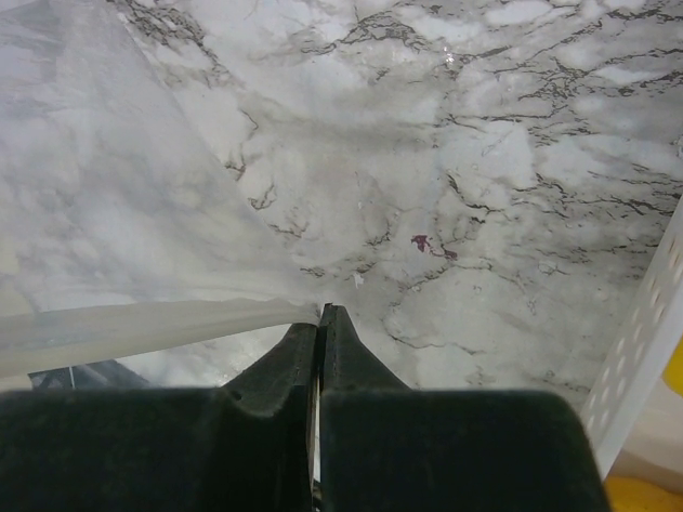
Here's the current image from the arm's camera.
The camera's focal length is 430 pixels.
What's the camera depth reading for the point at column 422, row 332? -> Around 23.8 cm.
Range to the point at column 454, row 339? -> It's roughly 23.0 cm from the lens.
How far off is the point at column 563, row 206 from the point at column 665, row 36? -> Approximately 7.0 cm.
Depth reading at the point at column 153, row 244? -> 34.4 cm from the camera.
